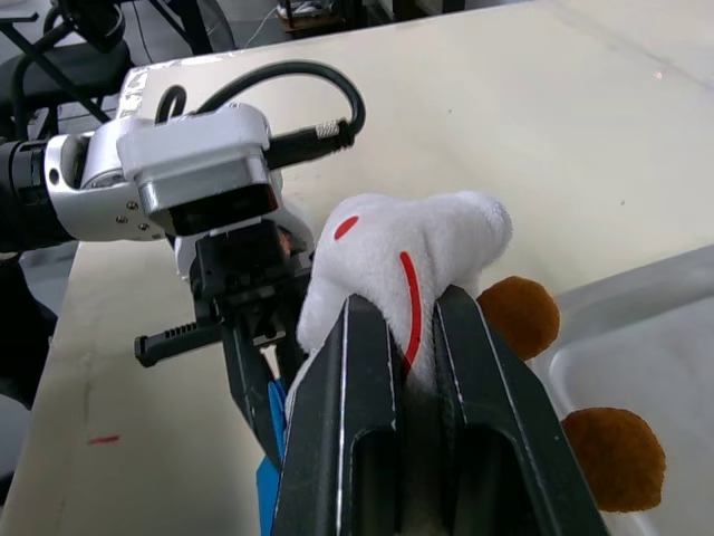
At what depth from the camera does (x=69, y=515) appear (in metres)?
0.211

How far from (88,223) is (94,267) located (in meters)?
0.112

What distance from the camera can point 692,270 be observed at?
0.268 meters

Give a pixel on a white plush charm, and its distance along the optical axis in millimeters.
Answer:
[413,239], 85 millimeters

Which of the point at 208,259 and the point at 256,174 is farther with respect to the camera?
the point at 208,259

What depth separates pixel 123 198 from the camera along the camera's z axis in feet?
0.747

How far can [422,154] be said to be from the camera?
388mm

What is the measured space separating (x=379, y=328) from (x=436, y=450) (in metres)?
0.021

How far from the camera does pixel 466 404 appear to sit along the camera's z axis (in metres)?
0.060

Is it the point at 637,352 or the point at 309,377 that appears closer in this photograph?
the point at 309,377

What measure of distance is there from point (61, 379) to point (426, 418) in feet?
0.904

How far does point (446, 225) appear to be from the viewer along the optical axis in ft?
0.294

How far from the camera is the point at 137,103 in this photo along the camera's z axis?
20.54 inches

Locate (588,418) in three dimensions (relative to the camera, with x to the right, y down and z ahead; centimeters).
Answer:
(4.6, 3.1, 8.5)

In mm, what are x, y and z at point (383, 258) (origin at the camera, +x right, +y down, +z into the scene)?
(5, -1, 82)

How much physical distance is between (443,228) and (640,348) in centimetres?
21.2

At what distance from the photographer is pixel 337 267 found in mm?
92
